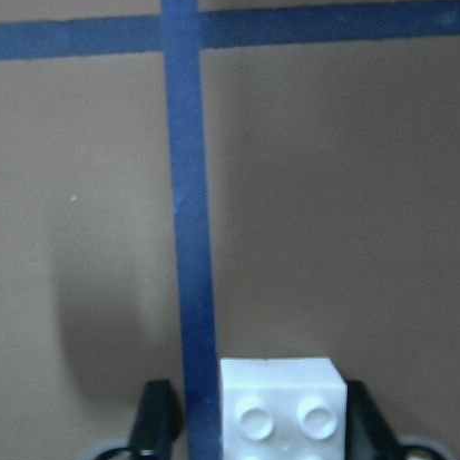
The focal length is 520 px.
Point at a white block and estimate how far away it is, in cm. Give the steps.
Location: (284, 405)
Edge pixels: (222, 420), (344, 420)
Size in pixels = 344 - 222 = 122 px
Real size ≈ 3.2 cm
Depth = focal length * real size / size in pixels = 520 * 3.2 / 122 = 13.6 cm
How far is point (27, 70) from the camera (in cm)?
14.7
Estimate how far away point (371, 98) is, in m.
0.148
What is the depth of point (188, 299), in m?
0.152
